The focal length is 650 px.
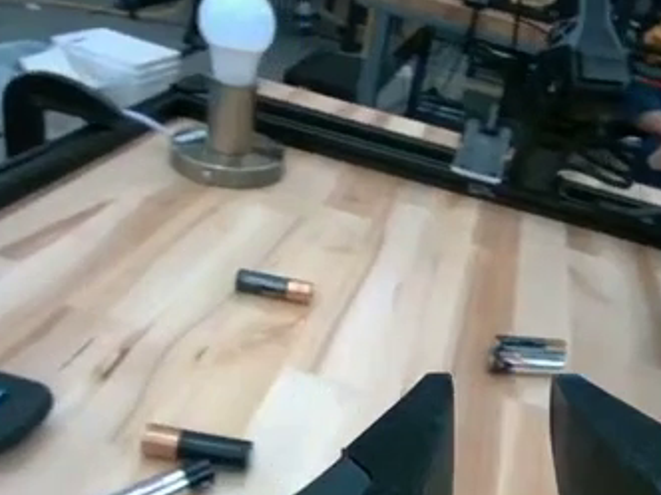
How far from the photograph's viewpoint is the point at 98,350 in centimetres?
38.1

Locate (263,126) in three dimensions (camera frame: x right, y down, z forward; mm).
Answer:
(-67, -126, 710)

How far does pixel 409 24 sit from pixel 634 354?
1.68 m

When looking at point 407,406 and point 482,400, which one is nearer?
point 407,406

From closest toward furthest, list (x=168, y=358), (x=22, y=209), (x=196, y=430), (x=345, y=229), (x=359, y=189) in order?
(x=196, y=430) < (x=168, y=358) < (x=22, y=209) < (x=345, y=229) < (x=359, y=189)

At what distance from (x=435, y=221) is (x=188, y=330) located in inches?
10.82

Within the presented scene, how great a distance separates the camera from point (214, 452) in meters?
0.31

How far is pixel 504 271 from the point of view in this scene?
1.755ft

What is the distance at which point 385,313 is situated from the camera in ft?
1.48

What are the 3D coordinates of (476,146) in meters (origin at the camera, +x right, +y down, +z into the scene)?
(0.165, -0.114, 0.717)

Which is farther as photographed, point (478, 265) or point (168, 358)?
point (478, 265)

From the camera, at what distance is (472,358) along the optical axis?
1.375ft

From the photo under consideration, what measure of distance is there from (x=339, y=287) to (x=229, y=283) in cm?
7.7

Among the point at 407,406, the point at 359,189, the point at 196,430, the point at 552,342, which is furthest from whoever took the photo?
the point at 359,189

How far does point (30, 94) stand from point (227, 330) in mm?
339

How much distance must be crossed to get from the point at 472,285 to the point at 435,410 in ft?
1.41

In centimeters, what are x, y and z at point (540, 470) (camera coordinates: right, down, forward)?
(11.5, 12.3, 33.6)

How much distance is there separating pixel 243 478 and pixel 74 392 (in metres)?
0.10

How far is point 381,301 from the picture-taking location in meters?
0.47

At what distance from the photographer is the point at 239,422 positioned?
1.130 ft

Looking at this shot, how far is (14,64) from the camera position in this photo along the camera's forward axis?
8.709 ft

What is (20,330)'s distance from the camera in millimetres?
388
